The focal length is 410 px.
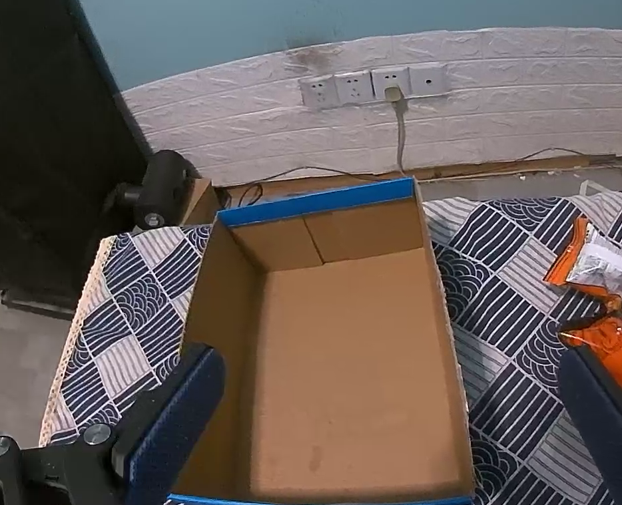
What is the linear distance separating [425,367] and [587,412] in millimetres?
318

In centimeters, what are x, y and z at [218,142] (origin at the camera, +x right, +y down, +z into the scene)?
(-26.7, -30.2, 109.6)

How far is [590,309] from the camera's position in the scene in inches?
14.50

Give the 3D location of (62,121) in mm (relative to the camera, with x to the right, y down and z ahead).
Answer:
(-617, -296, 819)

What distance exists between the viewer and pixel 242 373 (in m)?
0.44

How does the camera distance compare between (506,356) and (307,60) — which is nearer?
(506,356)

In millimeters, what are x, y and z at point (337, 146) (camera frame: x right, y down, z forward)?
(65, -279, 1047)

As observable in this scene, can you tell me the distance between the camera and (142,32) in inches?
33.34

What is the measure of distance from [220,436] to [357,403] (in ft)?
0.46

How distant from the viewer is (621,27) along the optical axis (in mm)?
611

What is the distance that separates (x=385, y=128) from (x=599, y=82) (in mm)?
558

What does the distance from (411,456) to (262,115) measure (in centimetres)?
88.5

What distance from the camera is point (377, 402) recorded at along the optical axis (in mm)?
379

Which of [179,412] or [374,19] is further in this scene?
[374,19]

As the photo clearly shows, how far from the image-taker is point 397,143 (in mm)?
1009

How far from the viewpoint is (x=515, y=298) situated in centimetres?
39.2

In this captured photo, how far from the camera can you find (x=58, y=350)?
107.3cm

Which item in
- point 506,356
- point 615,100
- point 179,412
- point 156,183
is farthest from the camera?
point 156,183

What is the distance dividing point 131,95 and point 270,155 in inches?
17.33

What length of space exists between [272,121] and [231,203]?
0.31m

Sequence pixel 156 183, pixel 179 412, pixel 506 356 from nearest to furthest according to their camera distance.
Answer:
pixel 179 412 < pixel 506 356 < pixel 156 183

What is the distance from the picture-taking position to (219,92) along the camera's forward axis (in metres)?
0.97

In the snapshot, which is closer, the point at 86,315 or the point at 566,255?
the point at 566,255
